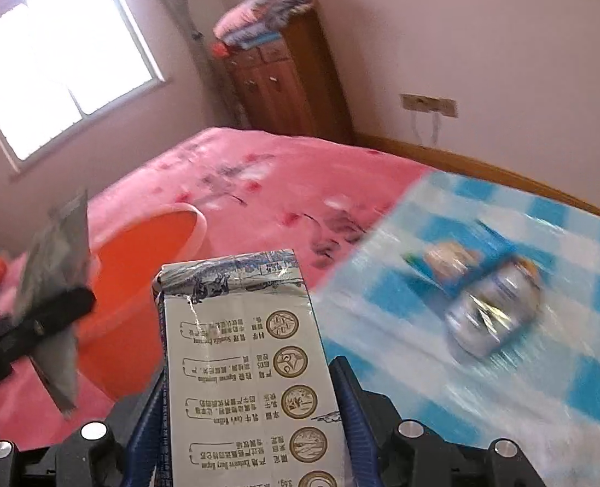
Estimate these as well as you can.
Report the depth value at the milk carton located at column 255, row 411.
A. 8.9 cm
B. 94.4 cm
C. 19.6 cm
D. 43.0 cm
A. 8.9 cm
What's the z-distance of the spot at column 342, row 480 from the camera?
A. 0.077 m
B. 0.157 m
A. 0.077 m
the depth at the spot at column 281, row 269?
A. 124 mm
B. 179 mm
A. 124 mm
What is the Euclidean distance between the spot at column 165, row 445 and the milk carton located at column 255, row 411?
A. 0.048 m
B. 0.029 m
B. 0.029 m
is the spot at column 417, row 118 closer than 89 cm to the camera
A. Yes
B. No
B. No
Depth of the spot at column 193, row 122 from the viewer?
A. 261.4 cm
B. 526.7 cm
A. 261.4 cm
